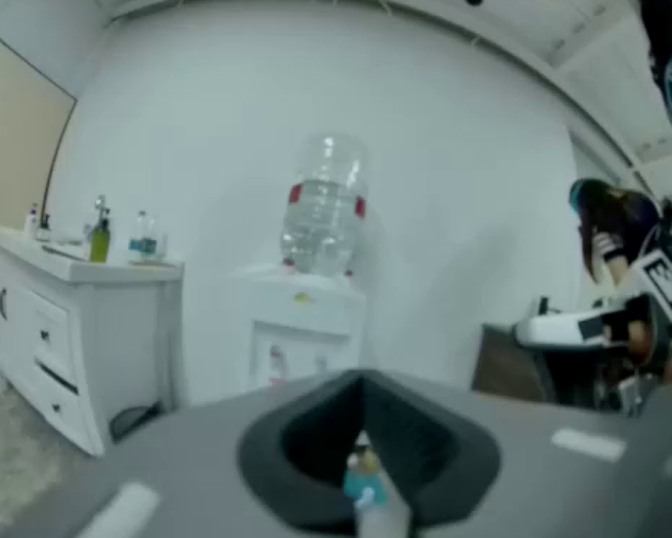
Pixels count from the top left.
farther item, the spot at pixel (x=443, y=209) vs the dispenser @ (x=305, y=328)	The spot at pixel (x=443, y=209).
